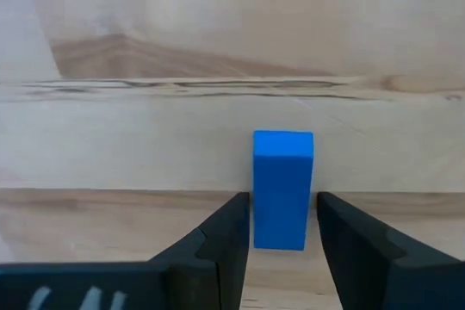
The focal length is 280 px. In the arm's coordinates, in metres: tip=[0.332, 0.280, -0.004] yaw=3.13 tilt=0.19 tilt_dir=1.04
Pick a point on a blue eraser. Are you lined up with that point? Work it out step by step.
Blue eraser: pixel (281, 189)
Where the gripper would land: (288, 202)
Gap right in the picture ≈ -0.003 m
Gap up in the picture ≈ 0.011 m
Picture right, in the arm's axes = (cos(yaw), sin(yaw)) = (cos(3.13), sin(3.13)) = (-1.000, 0.012)
Picture up, in the arm's axes = (-sin(yaw), cos(yaw)) = (-0.012, -1.000)
Move = gap right · picture right + gap up · picture up = -0.003 · (-1.000, 0.012) + 0.011 · (-0.012, -1.000) = (0.003, -0.011) m
Target = tip + move = (0.332, 0.280) + (0.003, -0.011) = (0.335, 0.269) m
Distance to move = √(0.003² + (-0.011)²) = 0.011 m
Lined up (within 0.02 m)? 0.011 < 0.02, so yes
